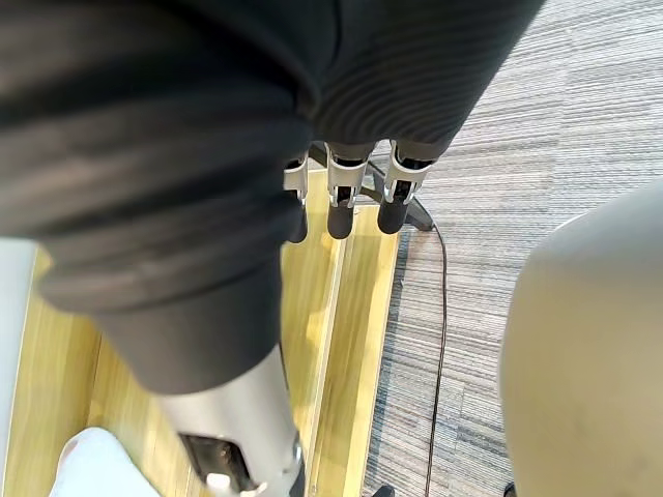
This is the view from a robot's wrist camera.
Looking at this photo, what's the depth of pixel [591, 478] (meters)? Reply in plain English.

The camera sees pixel [591, 478] at a depth of 0.10 meters.

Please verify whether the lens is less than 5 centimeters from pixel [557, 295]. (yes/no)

No

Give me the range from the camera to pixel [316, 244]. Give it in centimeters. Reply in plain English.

In this image, the depth of pixel [316, 244] is roughly 39 centimeters.

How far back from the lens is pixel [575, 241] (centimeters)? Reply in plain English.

The estimated depth of pixel [575, 241] from the camera is 13 centimeters.

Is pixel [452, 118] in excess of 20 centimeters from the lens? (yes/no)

No

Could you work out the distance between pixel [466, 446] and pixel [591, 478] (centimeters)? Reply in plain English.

The distance separating pixel [466, 446] and pixel [591, 478] is roughly 49 centimeters.

